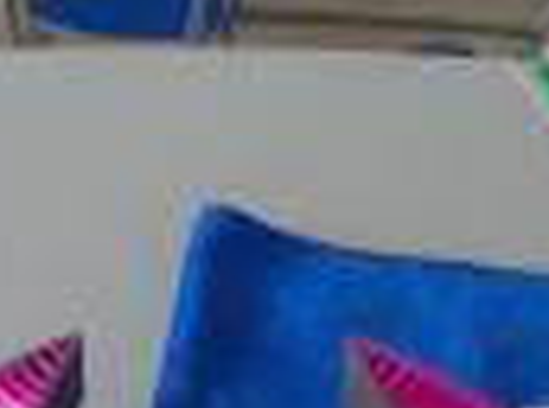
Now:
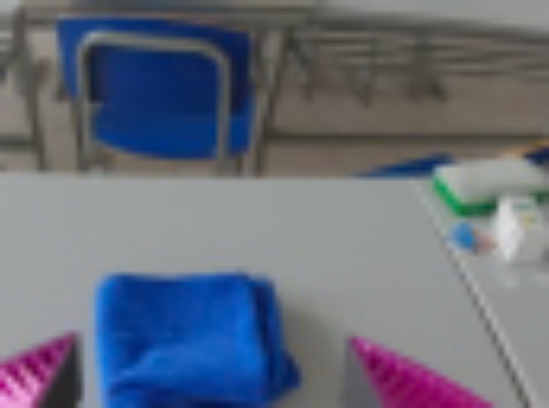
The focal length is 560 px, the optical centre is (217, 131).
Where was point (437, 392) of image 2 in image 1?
on the gripper
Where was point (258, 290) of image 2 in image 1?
[375, 266]
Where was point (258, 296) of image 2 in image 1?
[377, 280]
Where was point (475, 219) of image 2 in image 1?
out of view
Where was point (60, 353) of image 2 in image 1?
on the gripper
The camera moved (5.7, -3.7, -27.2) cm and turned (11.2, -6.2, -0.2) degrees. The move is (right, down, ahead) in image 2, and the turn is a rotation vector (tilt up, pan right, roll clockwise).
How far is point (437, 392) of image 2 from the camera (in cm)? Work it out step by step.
Match in image 1: it moves with the camera, so can't triangulate
Estimated depth ≈ 11.3 cm
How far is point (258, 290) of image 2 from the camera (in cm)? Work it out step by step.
Match in image 1: (375, 266)
Lens distortion: too large to triangulate
Estimated depth ≈ 48.1 cm
